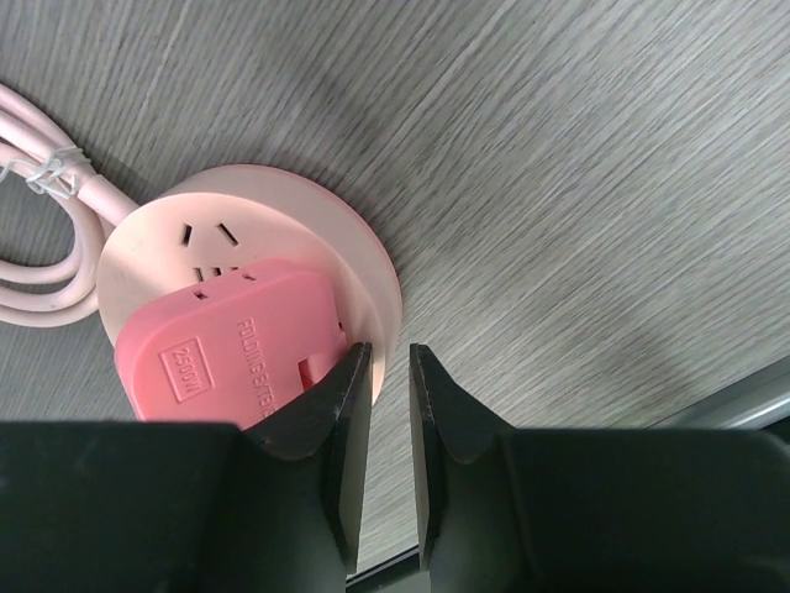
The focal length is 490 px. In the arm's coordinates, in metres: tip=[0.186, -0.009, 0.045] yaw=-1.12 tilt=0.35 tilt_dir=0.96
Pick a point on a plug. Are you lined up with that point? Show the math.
Plug: at (228, 346)
Going straight down, the gripper lands at: (394, 331)
Offset right in the picture: about -0.035 m
Offset up in the picture: about 0.020 m (measured in the arm's xy plane; from this camera angle, the point appears below the landing spot)
Picture right, in the arm's axes = (cos(yaw), sin(yaw)) = (cos(-1.12), sin(-1.12)) = (0.436, -0.900)
Picture up, in the arm's axes = (-sin(yaw), cos(yaw)) = (0.900, 0.436)
Move = offset right * picture right + offset up * picture up = -0.035 * (0.436, -0.900) + 0.020 * (0.900, 0.436) = (0.003, 0.040) m
New position = tip + move = (0.186, -0.009) + (0.003, 0.040) = (0.189, 0.031) m
Length of the move = sqrt(0.003^2 + 0.040^2) = 0.040 m
Lined up (within 0.02 m)? 0.040 >= 0.02, so no
